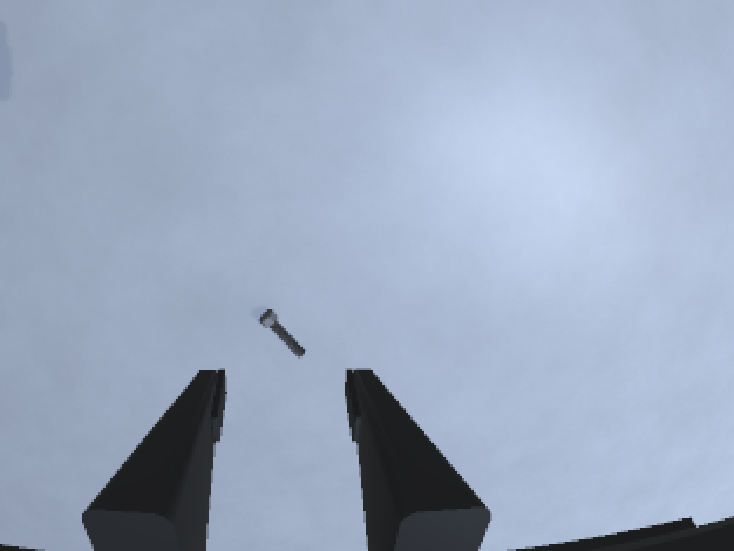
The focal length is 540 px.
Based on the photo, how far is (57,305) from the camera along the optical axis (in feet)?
0.93

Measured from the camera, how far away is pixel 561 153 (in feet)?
0.95

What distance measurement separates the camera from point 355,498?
38.2 centimetres

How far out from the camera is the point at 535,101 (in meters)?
0.28

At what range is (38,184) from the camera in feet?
0.82

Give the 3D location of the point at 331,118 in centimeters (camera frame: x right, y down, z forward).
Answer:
(-1.6, -7.9, 26.4)

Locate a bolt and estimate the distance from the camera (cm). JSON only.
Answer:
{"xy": [280, 331], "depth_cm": 30.4}

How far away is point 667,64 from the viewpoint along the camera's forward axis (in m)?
0.27

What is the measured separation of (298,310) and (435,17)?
17.7cm

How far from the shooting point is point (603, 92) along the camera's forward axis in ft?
0.91

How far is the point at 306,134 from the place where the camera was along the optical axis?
10.47 inches

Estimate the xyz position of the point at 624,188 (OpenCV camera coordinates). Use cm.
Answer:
(15.8, -5.4, 30.4)
